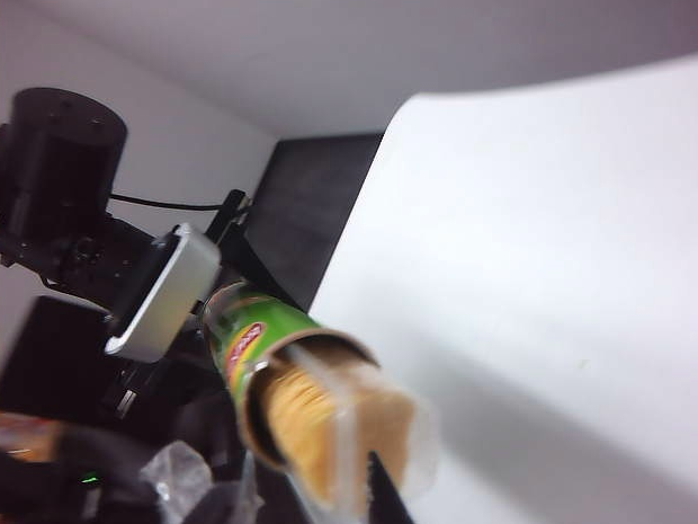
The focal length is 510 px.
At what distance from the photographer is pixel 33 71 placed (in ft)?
7.950

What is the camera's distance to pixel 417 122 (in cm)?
64.0

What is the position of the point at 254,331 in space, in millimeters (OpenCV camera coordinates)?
(-48, 36, 264)

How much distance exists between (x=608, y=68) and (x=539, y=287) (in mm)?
801

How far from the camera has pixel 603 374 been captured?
1.027 ft

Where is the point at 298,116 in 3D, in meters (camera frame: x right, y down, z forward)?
(-0.216, -0.627, 2.209)

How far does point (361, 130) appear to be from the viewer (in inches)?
80.49

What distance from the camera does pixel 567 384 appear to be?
33.1cm

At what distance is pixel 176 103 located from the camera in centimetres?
271.8

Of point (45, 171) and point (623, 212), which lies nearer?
point (45, 171)

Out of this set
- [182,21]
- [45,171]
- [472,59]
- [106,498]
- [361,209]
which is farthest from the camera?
[182,21]

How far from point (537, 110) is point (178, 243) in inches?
13.31

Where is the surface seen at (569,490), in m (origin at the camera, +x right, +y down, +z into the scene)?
(0.131, 0.136, 0.305)

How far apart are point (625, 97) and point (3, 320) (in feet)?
9.594

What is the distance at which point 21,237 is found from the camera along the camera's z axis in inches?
12.36

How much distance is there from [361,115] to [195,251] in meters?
1.692

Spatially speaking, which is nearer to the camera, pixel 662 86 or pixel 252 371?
pixel 252 371

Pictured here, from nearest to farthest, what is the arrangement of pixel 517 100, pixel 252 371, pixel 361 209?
pixel 252 371 → pixel 517 100 → pixel 361 209

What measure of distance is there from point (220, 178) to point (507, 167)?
2.619 metres

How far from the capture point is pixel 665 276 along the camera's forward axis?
30.3cm

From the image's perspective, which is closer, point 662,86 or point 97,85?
point 662,86

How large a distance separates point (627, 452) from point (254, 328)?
217mm

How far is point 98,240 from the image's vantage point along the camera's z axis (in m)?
0.328
